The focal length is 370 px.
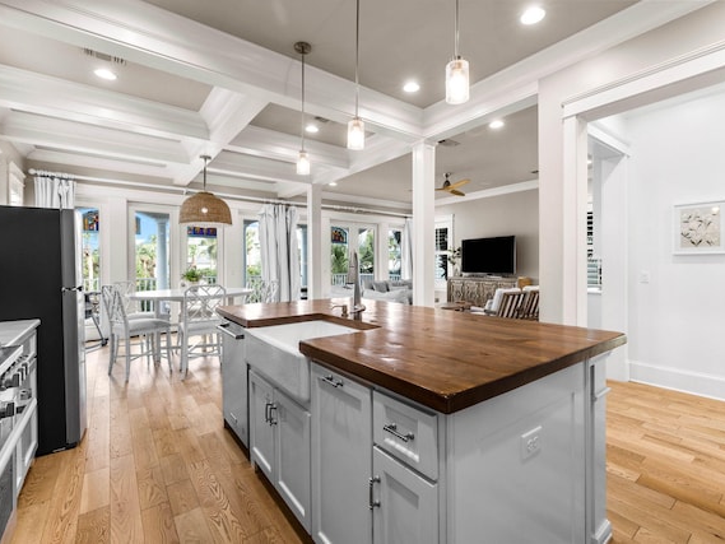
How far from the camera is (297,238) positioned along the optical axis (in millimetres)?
7379

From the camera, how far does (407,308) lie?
101 inches

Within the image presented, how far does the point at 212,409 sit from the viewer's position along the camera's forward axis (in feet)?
10.2

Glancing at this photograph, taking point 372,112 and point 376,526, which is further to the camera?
point 372,112

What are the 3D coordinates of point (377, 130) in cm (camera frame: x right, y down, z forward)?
(16, -140, 364)

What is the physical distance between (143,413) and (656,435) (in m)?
3.88

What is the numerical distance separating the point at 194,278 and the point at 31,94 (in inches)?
105

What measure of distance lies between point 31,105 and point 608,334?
4.52 meters

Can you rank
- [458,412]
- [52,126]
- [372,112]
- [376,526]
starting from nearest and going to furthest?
[458,412], [376,526], [372,112], [52,126]

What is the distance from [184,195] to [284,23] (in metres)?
4.65

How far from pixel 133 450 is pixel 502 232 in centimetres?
700

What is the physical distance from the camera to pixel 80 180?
18.0ft

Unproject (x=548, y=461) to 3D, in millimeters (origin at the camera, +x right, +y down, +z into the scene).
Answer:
(623, 633, 1211)

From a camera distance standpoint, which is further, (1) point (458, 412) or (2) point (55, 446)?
(2) point (55, 446)

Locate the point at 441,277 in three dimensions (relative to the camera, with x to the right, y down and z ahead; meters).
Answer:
(1.93, 0.12, 8.90)

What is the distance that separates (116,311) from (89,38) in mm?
3174

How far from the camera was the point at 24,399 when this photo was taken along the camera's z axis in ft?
5.99

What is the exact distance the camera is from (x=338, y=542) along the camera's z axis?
4.32 feet

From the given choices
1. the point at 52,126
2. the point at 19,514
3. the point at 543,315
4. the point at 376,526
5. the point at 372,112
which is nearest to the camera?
the point at 376,526

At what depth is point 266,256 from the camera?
706 cm

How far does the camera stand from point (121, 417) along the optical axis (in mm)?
2967

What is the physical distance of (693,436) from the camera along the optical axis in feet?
8.22

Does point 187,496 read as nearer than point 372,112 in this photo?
Yes
